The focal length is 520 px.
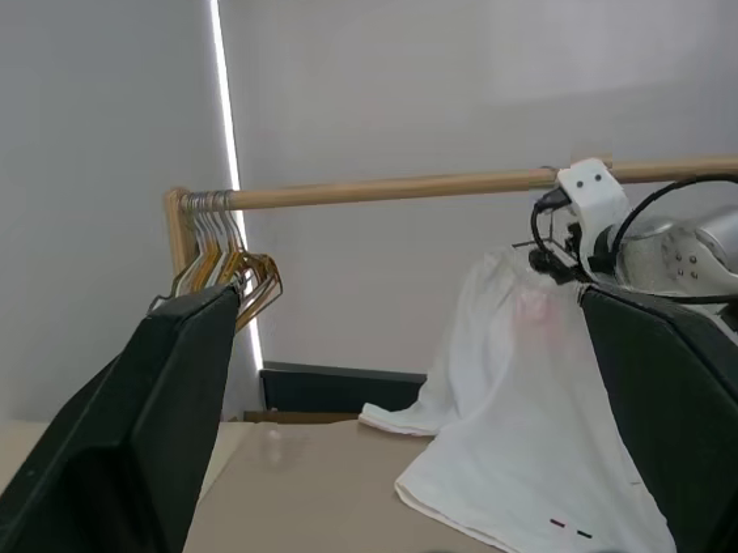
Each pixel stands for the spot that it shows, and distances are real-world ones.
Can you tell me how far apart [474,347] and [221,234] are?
398mm

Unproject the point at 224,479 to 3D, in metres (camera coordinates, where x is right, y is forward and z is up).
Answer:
(-0.171, 0.601, -0.239)

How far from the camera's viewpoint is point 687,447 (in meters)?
0.074

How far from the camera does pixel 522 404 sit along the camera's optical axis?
2.151ft

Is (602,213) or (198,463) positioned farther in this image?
(602,213)

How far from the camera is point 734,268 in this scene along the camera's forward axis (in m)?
0.336

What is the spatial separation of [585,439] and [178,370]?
0.600 metres

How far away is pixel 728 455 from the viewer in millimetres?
66

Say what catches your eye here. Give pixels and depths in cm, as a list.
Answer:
- shorts [520,418]: 64.8 cm
- wooden rod [466,186]: 63.3 cm

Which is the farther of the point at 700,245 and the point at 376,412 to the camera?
the point at 376,412

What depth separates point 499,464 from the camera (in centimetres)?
58.5

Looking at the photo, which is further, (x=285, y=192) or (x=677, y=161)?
(x=285, y=192)

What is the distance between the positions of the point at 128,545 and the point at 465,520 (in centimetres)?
49.8

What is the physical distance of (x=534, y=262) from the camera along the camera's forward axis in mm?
524

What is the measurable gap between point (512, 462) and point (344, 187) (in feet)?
1.351

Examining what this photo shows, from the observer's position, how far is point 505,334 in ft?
2.277

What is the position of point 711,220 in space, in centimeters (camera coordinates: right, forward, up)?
(23.3, 35.2, 3.9)

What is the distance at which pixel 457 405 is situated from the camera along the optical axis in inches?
27.05
